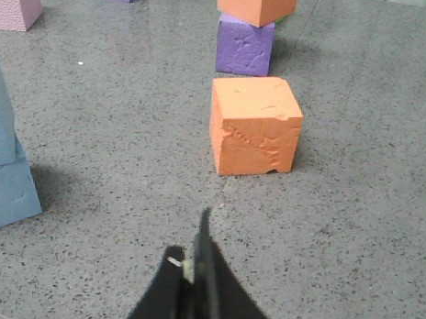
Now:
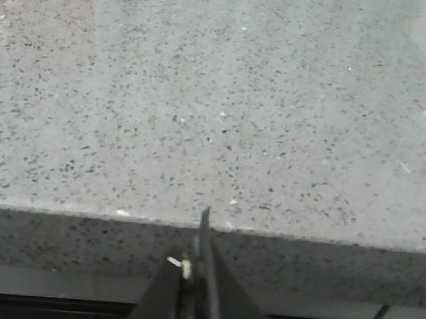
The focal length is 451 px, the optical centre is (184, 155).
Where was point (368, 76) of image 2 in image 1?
out of view
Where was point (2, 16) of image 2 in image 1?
[221, 203]
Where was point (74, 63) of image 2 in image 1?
[273, 267]
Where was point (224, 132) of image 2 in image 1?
out of view
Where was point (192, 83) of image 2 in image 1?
[366, 307]
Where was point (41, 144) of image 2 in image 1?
out of view
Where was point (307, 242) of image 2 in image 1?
out of view
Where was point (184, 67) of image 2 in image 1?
[361, 285]
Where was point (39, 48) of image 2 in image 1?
[247, 245]
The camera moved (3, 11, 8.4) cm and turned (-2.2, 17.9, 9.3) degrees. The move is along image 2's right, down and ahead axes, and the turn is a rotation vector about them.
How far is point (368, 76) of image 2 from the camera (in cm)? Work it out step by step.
Same point in image 1: out of view, so can't triangulate
Depth by eye ≈ 25.7 cm
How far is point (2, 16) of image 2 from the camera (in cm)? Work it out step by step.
Same point in image 1: (221, 203)
Lens distortion: small
Corrected for the turn = (221, 203) rotated by (2.2, -17.9, -9.3) degrees = (85, 191)
Parallax in y = 191 − 16 = 175 px
Pixels from centre = 191 − 155 = 36 px
Depth = (focal length × move down − pixels from centre × move ahead) ÷ parallax = (451 × 11 − 36 × 8.4) ÷ 175 = (4961 − 302.4) ÷ 175 = 4658.6 ÷ 175 = 26.6 cm
